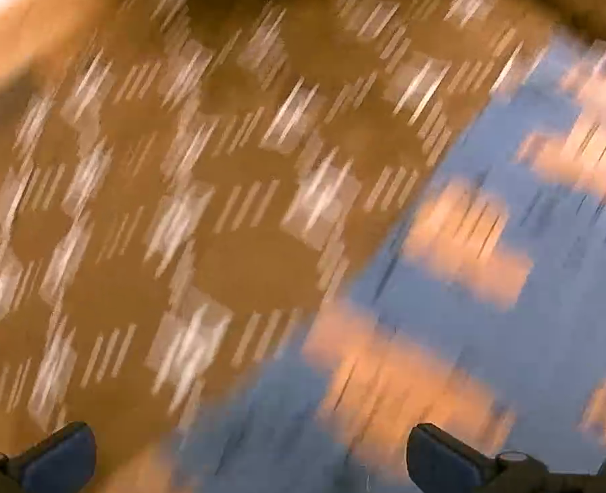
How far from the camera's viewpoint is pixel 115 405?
20.3cm

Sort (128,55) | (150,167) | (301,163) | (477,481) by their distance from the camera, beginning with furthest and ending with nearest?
(128,55)
(150,167)
(301,163)
(477,481)

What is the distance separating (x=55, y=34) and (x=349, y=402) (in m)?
0.37

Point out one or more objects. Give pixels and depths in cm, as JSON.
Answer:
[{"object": "pants", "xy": [504, 270], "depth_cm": 23.2}]

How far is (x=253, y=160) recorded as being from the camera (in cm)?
28.1

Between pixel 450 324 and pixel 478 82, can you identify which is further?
pixel 478 82

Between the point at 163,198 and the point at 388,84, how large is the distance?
145mm

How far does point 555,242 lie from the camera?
23.2cm

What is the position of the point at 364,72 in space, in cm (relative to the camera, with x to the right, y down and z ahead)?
(3.8, -10.4, 28.8)

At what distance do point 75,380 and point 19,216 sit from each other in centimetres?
15.2

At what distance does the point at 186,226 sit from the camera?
0.25m

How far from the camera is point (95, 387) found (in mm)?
210

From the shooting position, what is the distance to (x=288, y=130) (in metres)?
0.29

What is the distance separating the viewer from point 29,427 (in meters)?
0.21

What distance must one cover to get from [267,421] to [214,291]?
67 millimetres

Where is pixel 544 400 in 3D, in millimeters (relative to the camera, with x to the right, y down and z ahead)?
(108, 64, 196)

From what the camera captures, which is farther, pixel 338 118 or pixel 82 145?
pixel 82 145

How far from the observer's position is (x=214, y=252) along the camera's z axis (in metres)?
0.24
